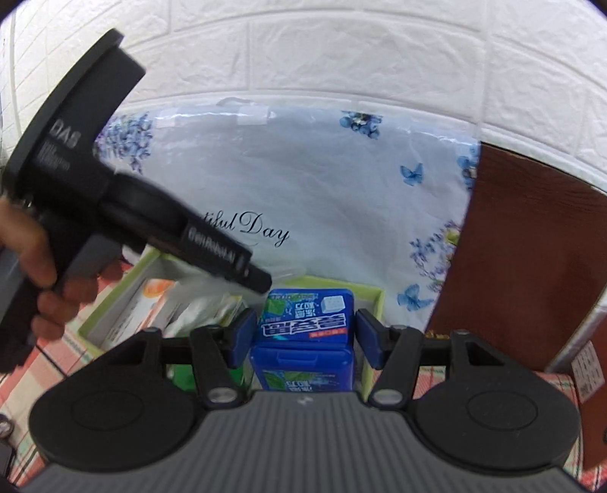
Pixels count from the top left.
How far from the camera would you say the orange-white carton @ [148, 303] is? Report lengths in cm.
About 26.9 centimeters

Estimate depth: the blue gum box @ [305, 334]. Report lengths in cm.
About 11.9 centimeters

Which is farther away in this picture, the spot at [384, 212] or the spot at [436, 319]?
The spot at [436, 319]

